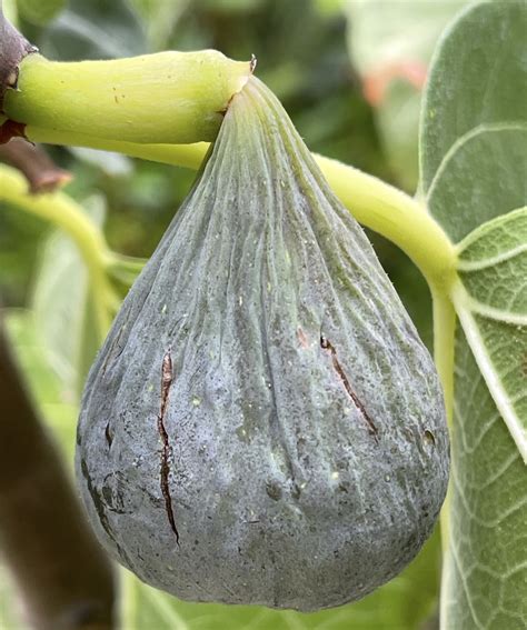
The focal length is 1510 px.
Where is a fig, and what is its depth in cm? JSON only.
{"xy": [262, 392], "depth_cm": 16.8}
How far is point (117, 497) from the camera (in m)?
0.17
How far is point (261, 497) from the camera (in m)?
0.17
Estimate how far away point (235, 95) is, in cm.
17.0
